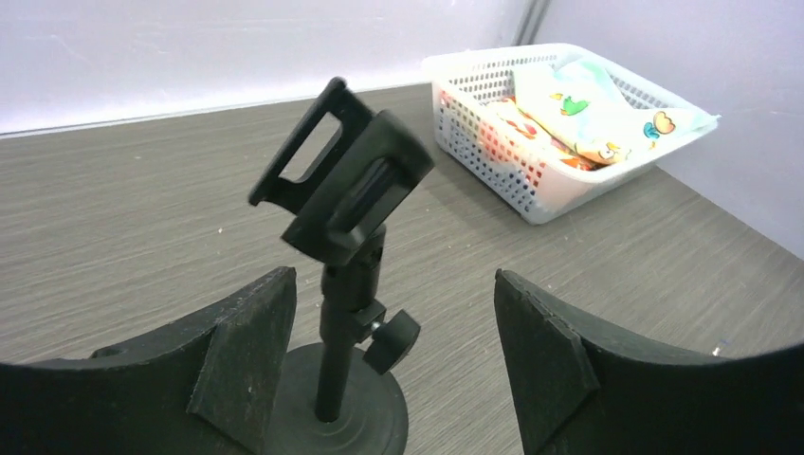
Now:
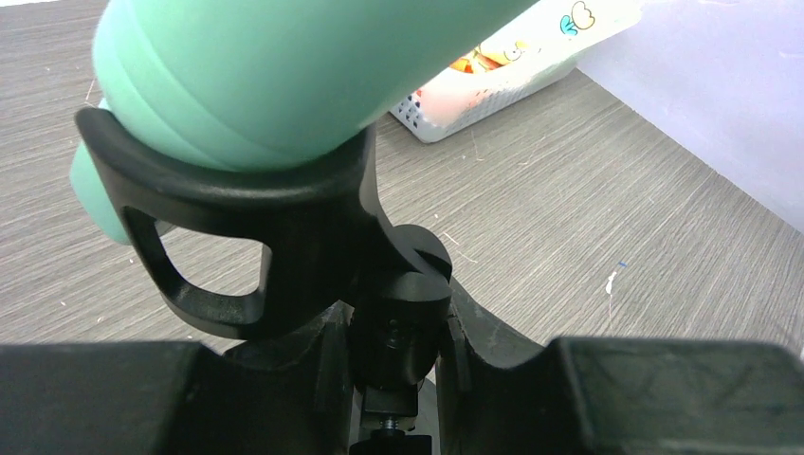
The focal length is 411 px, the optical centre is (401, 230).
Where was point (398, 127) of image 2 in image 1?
[509, 210]
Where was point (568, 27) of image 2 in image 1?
[650, 131]
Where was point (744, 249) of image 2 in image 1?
out of view
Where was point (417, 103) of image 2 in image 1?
[532, 192]
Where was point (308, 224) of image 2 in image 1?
moved
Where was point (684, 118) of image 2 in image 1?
[765, 211]
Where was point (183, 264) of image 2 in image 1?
hidden
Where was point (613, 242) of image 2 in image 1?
[712, 320]
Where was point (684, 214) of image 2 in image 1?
[778, 300]
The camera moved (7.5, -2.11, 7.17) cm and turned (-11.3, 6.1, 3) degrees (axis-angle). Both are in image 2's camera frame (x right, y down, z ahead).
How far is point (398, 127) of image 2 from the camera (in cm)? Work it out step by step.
Same point in image 1: (509, 210)
Lens distortion: small
With the camera's turn undone = (509, 210) rotated by (11.3, -6.1, -3) degrees = (462, 124)
Disparity in x = 462 - 398 = 64 px
Pixels from centre = 462 - 401 = 61 px
Depth = (focal length * move right - pixels from centre * move ahead) / disparity = (411 * 7.5 - 61 * 7.17) / 64 = (3082.5 - 437.37) / 64 = 2645.13 / 64 = 41.3 cm
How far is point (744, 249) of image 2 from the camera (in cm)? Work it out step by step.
Same point in image 1: out of view, so can't triangulate
Depth by eye ~ 42.8 cm
